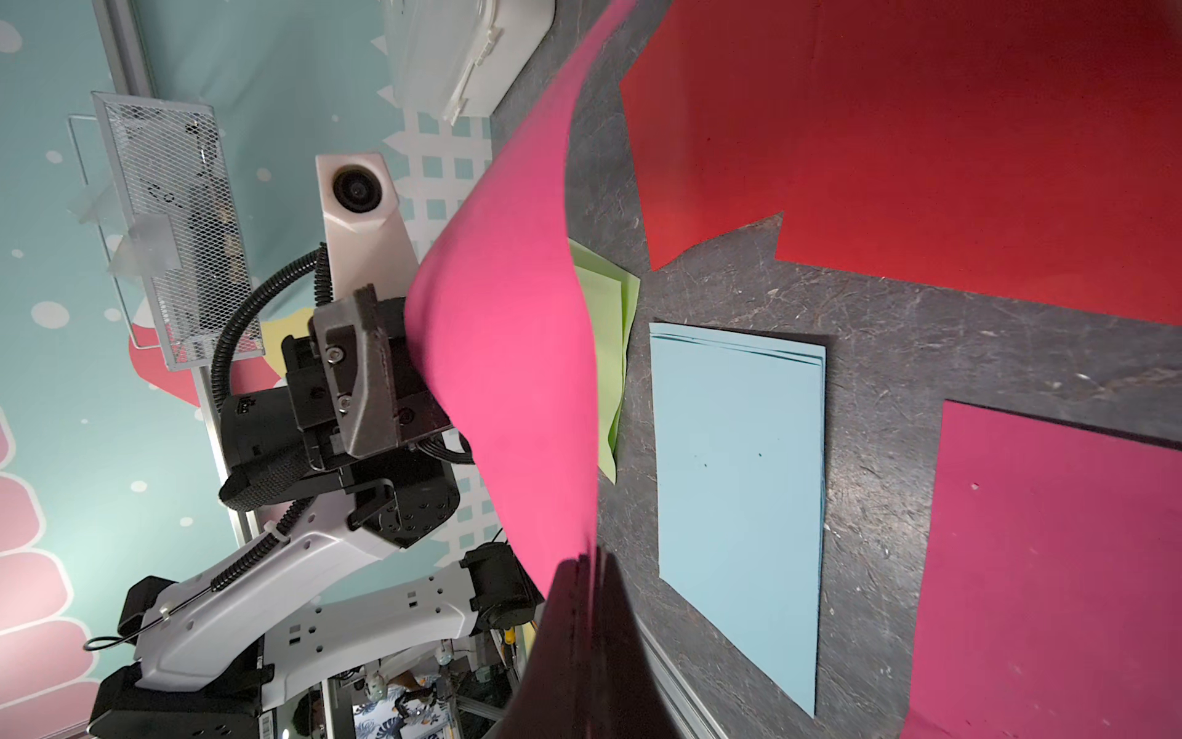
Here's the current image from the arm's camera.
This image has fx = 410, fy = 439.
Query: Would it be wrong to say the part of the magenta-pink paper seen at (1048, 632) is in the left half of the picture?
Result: yes
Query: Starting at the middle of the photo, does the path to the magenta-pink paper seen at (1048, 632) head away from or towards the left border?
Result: away from
